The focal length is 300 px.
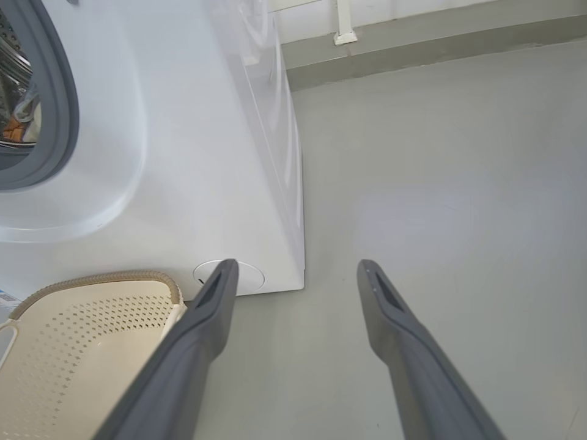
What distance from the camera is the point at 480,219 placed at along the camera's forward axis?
0.499 meters

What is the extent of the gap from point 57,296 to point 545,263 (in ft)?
2.346

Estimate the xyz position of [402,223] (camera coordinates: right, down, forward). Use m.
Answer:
(0.191, 0.008, 0.529)

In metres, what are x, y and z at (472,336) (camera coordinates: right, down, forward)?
(0.229, 0.149, 0.381)

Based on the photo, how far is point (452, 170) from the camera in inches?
23.29

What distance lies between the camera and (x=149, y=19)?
0.198 metres

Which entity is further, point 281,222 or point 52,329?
point 52,329

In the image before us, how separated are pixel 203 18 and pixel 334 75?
2.802ft

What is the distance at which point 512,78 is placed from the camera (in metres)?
0.779

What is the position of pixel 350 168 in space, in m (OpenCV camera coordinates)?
(0.127, -0.111, 0.664)

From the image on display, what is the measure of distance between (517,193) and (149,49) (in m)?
0.587

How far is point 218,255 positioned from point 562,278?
0.468 m

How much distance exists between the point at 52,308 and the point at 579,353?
2.320 ft

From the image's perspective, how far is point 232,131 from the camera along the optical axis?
0.262 meters

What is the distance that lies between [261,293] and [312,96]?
688mm

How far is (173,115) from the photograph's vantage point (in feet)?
0.821

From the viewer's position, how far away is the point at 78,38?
21.8cm

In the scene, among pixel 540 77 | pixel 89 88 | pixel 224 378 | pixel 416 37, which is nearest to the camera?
pixel 89 88

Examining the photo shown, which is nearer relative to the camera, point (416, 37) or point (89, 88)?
point (89, 88)

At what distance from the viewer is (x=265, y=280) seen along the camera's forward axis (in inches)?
17.65

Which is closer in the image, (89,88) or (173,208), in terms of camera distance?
(89,88)

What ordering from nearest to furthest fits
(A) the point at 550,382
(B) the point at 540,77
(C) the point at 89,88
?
1. (C) the point at 89,88
2. (A) the point at 550,382
3. (B) the point at 540,77

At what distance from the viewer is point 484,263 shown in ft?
1.460
